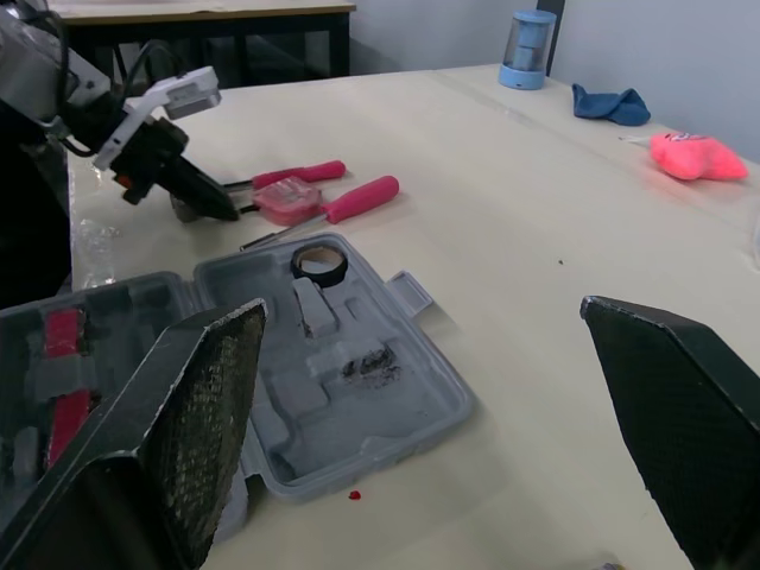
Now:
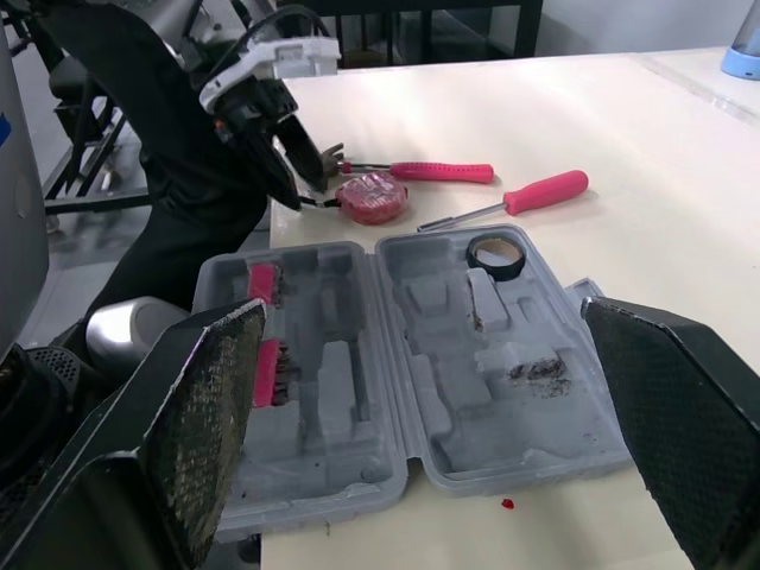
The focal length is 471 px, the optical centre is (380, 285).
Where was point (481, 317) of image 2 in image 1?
[310, 324]
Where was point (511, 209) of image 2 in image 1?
[331, 218]
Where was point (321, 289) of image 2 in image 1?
[138, 325]
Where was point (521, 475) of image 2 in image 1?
[361, 464]
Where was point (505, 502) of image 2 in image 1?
[352, 495]
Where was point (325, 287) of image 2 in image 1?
[143, 323]
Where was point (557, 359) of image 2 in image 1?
[384, 349]
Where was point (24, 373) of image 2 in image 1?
out of view
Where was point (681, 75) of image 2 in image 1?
[467, 87]
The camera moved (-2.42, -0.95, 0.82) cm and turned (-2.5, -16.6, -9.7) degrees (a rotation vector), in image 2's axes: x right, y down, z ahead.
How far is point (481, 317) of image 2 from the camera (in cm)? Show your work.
Same point in image 1: (310, 324)
Lens distortion: small
Corrected for the turn = (310, 324) rotated by (2.5, 16.6, 9.7) degrees = (443, 303)
Shift in x = 443 - 481 = -38 px
Pixels from centre = 443 - 380 = 63 px
Depth = (focal length * move right - pixels from centre * move ahead) / shift = (471 * (-2.42) - 63 * 0.82) / (-38) = (-1139.82 - 51.66) / (-38) = -1191.48 / (-38) = 31.4 cm
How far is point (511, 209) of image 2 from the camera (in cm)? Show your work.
Same point in image 1: (331, 218)
Lens distortion: small
Corrected for the turn = (331, 218) rotated by (2.5, 16.6, 9.7) degrees = (482, 200)
Shift in x = 482 - 511 = -29 px
Pixels from centre = 482 - 380 = 102 px
Depth = (focal length * move right - pixels from centre * move ahead) / shift = (471 * (-2.42) - 102 * 0.82) / (-29) = (-1139.82 - 83.64) / (-29) = -1223.46 / (-29) = 42.2 cm
